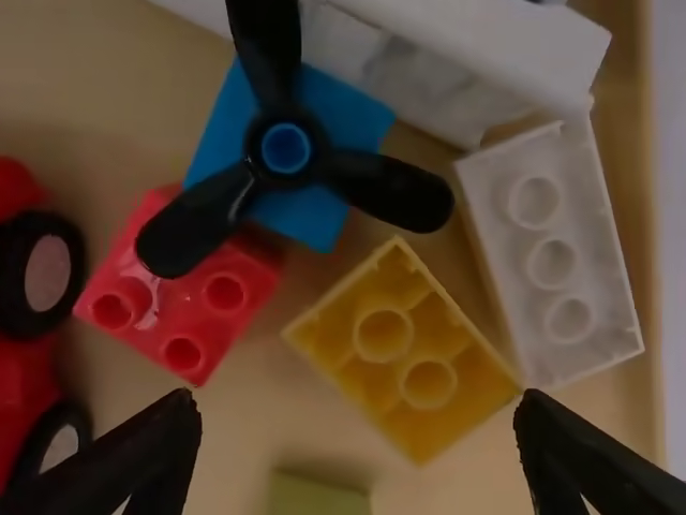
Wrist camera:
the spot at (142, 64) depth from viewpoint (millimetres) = 96
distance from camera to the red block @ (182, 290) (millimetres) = 89
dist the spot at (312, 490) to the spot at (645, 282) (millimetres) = 112
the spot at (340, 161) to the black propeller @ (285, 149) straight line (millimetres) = 11
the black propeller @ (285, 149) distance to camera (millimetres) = 80
